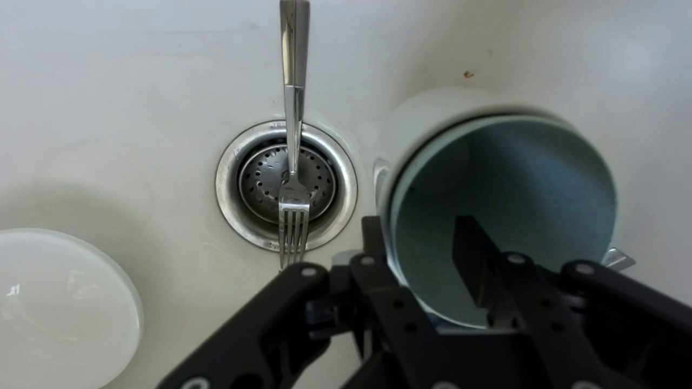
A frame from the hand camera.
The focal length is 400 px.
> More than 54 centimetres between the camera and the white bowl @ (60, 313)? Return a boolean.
false
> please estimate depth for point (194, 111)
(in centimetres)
around 29.0 centimetres
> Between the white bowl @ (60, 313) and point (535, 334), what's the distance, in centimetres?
around 35.2 centimetres
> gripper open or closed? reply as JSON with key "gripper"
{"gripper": "open"}
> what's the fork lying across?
the sink drain
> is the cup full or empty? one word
empty
